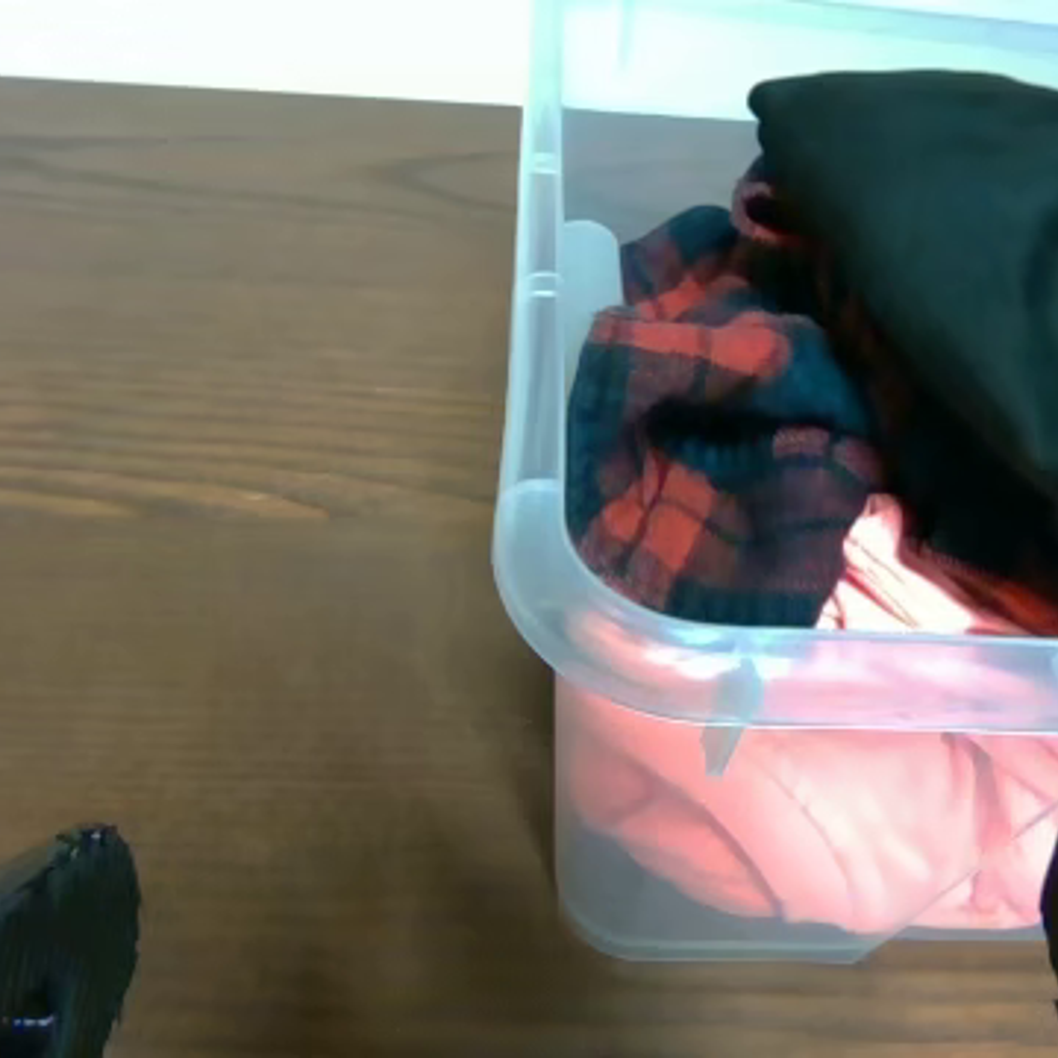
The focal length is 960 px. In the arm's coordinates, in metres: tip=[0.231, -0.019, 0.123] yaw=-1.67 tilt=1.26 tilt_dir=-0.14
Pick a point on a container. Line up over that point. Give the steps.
Container: at (800, 683)
Spot straight below the gripper: below the picture
Offset right in the picture ~ 0.030 m
Offset up in the picture ~ 0.027 m
Picture right, in the arm's axes = (cos(yaw), sin(yaw)) = (cos(-1.67), sin(-1.67)) = (-0.099, -0.995)
Picture up, in the arm's axes = (-sin(yaw), cos(yaw)) = (0.995, -0.099)
Move = offset right * picture right + offset up * picture up = 0.030 * (-0.099, -0.995) + 0.027 * (0.995, -0.099) = (0.024, -0.033) m
Goal = tip + move = (0.231, -0.019) + (0.024, -0.033) = (0.255, -0.052) m
Distance to move = sqrt(0.024**2 + (-0.033)**2) = 0.041 m
Lined up before the move (within 0.02 m)? 0.041 >= 0.02, so no
